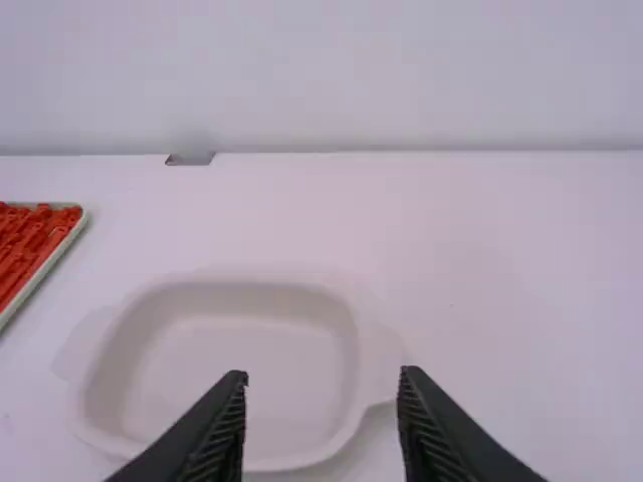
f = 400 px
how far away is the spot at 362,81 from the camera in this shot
Somewhere near 0.495m.
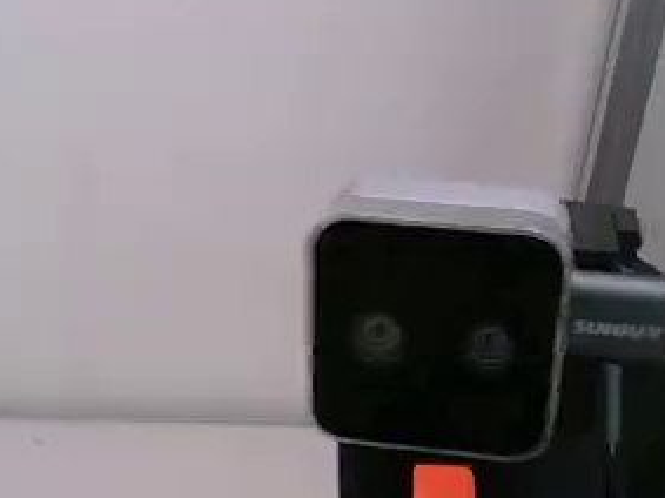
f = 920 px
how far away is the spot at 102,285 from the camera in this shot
Somewhere near 0.895m.
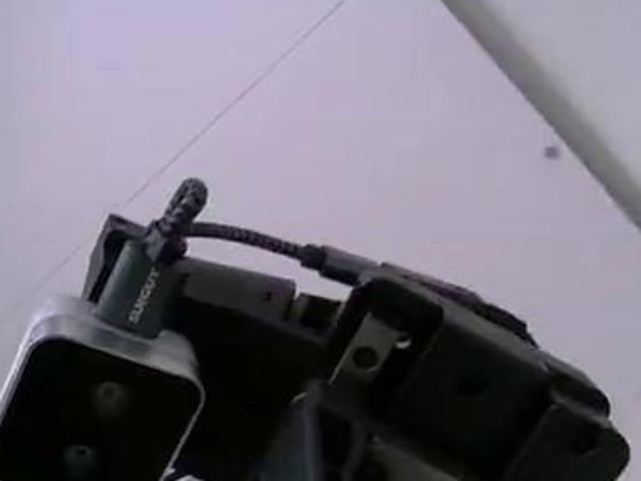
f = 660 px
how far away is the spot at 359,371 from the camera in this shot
Somewhere near 0.158m.
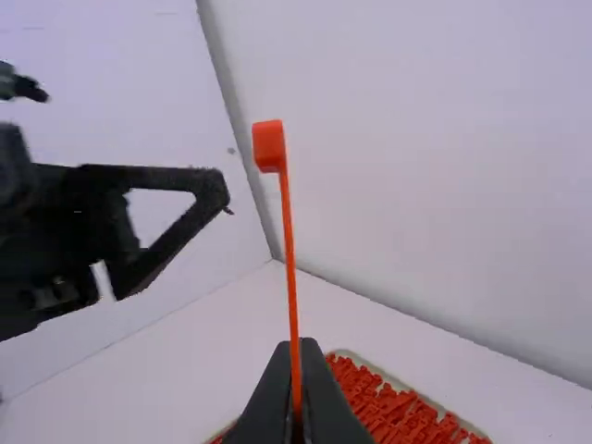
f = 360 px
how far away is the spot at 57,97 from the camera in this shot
Somewhere near 0.657m.
